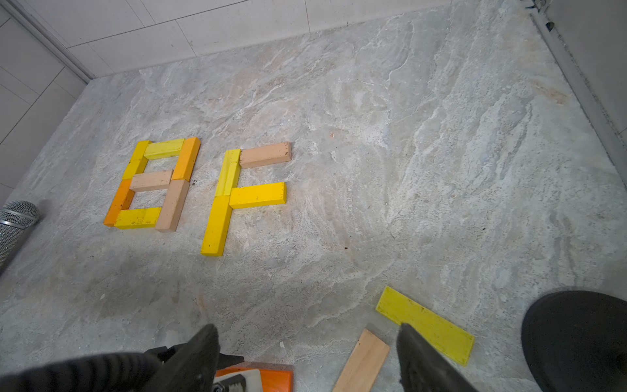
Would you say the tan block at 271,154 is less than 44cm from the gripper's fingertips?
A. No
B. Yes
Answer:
B.
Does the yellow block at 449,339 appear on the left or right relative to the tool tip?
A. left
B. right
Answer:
B.
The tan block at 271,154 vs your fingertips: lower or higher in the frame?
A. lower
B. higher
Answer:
B.
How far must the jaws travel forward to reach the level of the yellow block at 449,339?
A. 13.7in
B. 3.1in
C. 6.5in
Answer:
B.
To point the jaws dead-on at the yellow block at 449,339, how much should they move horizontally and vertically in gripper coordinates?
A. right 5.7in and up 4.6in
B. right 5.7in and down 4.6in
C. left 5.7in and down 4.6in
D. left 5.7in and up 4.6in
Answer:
B.
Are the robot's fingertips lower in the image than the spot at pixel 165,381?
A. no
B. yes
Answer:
A.
